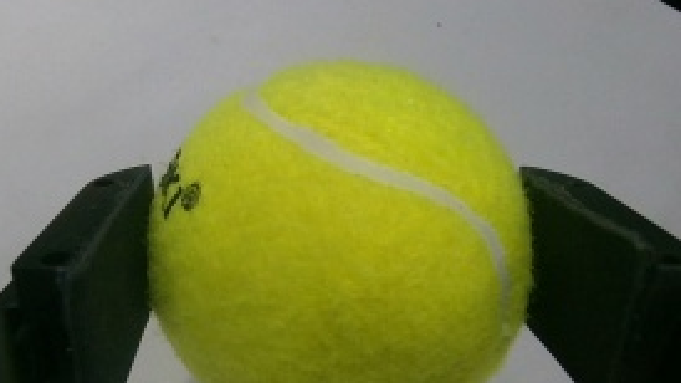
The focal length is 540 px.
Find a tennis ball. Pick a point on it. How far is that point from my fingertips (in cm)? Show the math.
Where the fingertips would meet: pixel (321, 228), depth ≈ 10.8 cm
Tennis ball: pixel (339, 249), depth ≈ 8.0 cm
Ahead = object depth - fingertip depth = 8.0 - 10.8 = -2.8 cm
Right of the fingertips ≈ 0.1 cm
Down from the fingertips ≈ 0.4 cm
Total distance = √(ahead² + right² + down²) = √((-2.8)² + 0.1² + 0.4²) = 2.8 cm
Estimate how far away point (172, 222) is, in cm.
9.4
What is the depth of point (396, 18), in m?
0.248
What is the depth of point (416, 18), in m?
0.250
